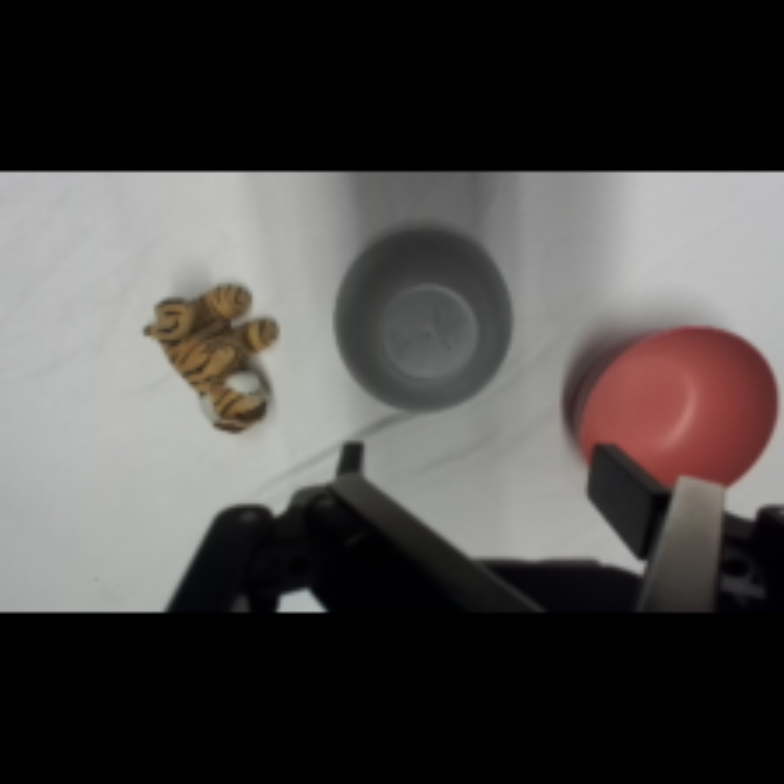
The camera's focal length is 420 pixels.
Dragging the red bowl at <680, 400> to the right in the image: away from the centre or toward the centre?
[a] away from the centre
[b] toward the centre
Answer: [a]
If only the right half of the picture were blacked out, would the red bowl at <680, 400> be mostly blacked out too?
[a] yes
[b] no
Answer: [a]
